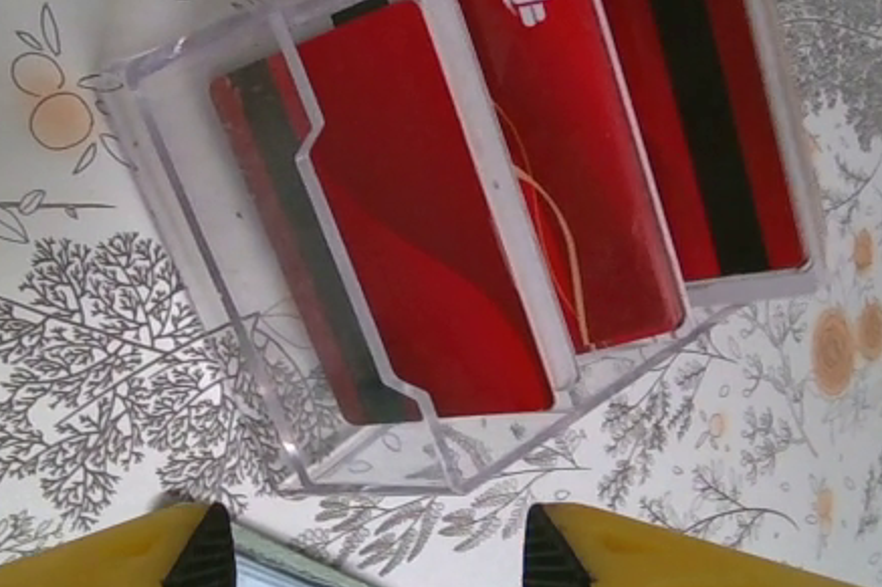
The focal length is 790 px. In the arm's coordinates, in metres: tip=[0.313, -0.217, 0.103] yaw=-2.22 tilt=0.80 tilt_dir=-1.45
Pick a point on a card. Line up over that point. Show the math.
Card: pixel (529, 3)
Spot straight below the gripper: (126, 443)
Gap right in the image ≈ 0.059 m
Gap up in the image ≈ 0.088 m
Image right, in the arm's axes = (cos(yaw), sin(yaw)) = (cos(-2.22), sin(-2.22)) = (-0.605, -0.797)
Image up, in the arm's axes = (-sin(yaw), cos(yaw)) = (0.797, -0.605)
Move = gap right * image right + gap up * image up = 0.059 * (-0.605, -0.797) + 0.088 * (0.797, -0.605) = (0.034, -0.100) m
Target = tip + move = (0.313, -0.217) + (0.034, -0.100) = (0.347, -0.317) m
Distance to move = sqrt(0.034^2 + (-0.100)^2) = 0.106 m
Lined up before moving (within 0.02 m)? 0.106 >= 0.02, so no
